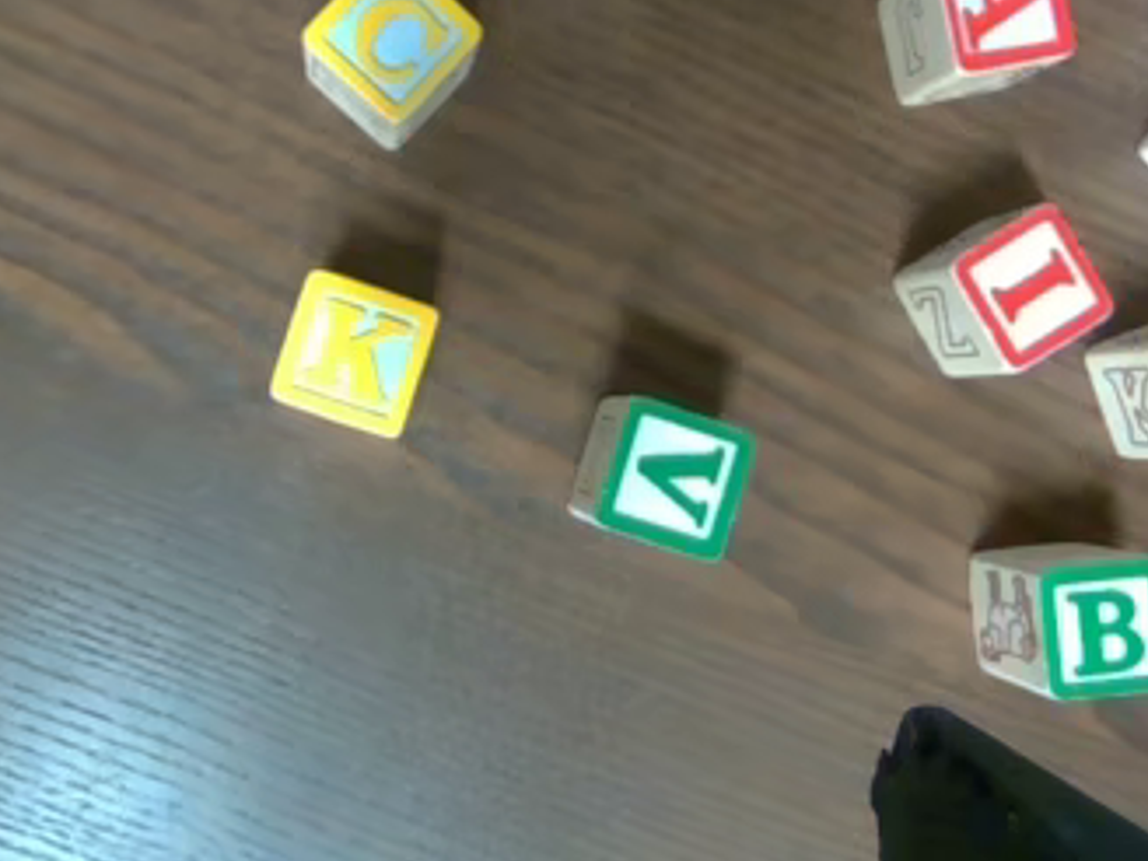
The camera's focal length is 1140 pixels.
Question: Check whether the width of the yellow-faced cube at <362, 334> is under 0.046 m. True or false?
Answer: True.

Question: Depth to the yellow-faced cube at <362, 334>, please. In meters, please.
Answer: 0.248 m.

